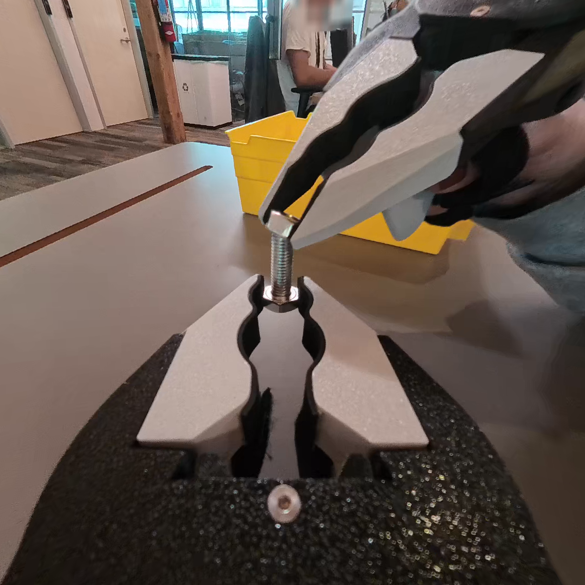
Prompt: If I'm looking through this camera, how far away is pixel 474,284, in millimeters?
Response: 308

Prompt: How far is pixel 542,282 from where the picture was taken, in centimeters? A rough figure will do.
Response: 20

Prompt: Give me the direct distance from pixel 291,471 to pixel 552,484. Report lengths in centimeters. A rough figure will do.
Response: 14

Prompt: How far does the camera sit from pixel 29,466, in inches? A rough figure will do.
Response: 6

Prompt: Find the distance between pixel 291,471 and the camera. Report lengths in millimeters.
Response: 153

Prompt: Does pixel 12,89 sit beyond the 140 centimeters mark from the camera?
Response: yes

